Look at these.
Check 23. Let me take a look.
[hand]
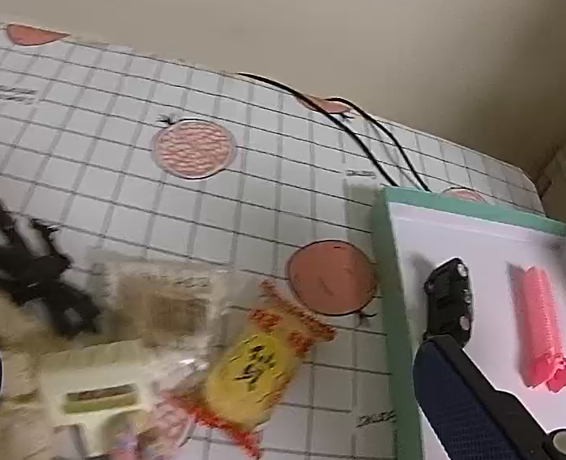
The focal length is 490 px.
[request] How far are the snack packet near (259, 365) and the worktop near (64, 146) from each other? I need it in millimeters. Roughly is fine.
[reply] The Euclidean distance from the snack packet near (259, 365) to the worktop near (64, 146) measures 214 mm.
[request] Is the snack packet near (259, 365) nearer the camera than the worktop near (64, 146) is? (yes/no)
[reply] yes
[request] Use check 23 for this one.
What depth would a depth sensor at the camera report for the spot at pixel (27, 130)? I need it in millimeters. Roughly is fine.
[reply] The depth at the spot at pixel (27, 130) is 330 mm.
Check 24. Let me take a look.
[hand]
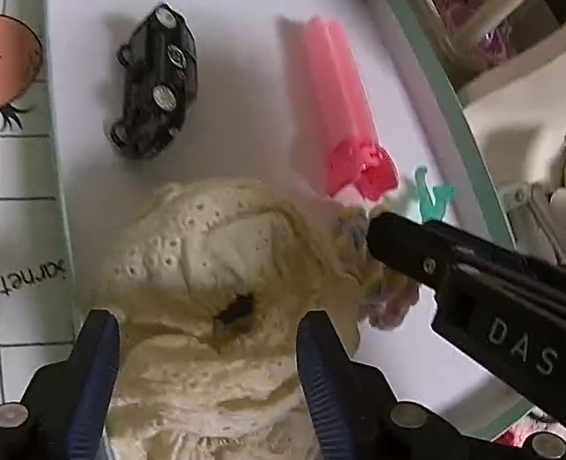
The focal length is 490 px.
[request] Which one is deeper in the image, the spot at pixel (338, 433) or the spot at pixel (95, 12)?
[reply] As for the spot at pixel (95, 12) and the spot at pixel (338, 433), the farther away is the spot at pixel (95, 12).
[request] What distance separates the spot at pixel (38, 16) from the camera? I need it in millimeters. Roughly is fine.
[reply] The depth at the spot at pixel (38, 16) is 204 mm.
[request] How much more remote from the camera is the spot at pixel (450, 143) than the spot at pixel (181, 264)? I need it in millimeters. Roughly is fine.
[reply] Along the optical axis, the spot at pixel (450, 143) is offset behind the spot at pixel (181, 264) by 148 mm.
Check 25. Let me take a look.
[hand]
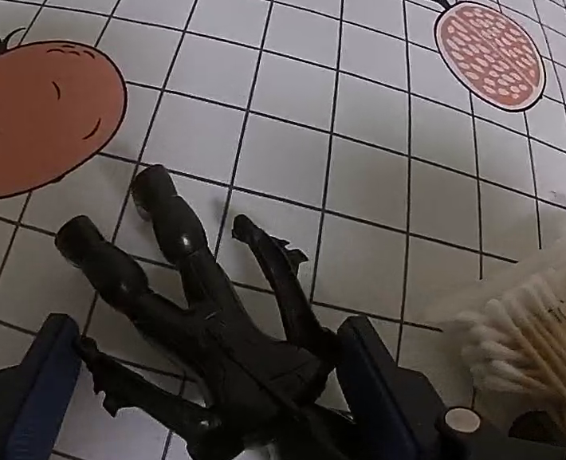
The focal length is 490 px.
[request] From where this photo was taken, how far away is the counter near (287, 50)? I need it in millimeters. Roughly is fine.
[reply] In camera coordinates, the counter near (287, 50) has a depth of 170 mm.
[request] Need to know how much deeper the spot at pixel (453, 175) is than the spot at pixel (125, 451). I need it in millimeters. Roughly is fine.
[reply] The front-to-back separation from the spot at pixel (125, 451) back to the spot at pixel (453, 175) is 58 mm.
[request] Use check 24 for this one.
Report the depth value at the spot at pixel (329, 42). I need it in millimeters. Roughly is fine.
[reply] Judging by eye, the spot at pixel (329, 42) is 256 mm from the camera.
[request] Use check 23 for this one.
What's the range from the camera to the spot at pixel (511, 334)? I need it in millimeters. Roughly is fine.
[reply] The camera is separated from the spot at pixel (511, 334) by 366 mm.
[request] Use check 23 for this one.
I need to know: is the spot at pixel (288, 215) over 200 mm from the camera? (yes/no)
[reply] yes
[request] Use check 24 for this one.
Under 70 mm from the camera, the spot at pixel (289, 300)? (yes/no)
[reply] no
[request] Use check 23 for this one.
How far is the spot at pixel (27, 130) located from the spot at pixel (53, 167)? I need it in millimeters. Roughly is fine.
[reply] The distance of the spot at pixel (27, 130) from the spot at pixel (53, 167) is about 46 mm.
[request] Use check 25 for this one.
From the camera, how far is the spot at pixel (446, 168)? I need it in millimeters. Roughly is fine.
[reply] The depth at the spot at pixel (446, 168) is 167 mm.
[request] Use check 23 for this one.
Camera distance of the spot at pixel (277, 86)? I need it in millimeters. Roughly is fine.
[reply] From the lens, the spot at pixel (277, 86) is about 461 mm away.
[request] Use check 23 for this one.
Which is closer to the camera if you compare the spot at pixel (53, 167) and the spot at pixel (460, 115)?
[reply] Of the two, the spot at pixel (53, 167) and the spot at pixel (460, 115), the one nearest the camera is the spot at pixel (53, 167).
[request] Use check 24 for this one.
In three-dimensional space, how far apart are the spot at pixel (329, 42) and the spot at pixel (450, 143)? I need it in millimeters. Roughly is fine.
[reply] Straight-line distance, the spot at pixel (329, 42) to the spot at pixel (450, 143): 97 mm.
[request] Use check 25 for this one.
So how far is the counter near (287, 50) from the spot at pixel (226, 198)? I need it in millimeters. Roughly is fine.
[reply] The estimated distance from the spot at pixel (226, 198) to the counter near (287, 50) is 65 mm.
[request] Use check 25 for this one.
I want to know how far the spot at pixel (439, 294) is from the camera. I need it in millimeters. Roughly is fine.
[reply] The spot at pixel (439, 294) appears at a camera distance of 147 mm.
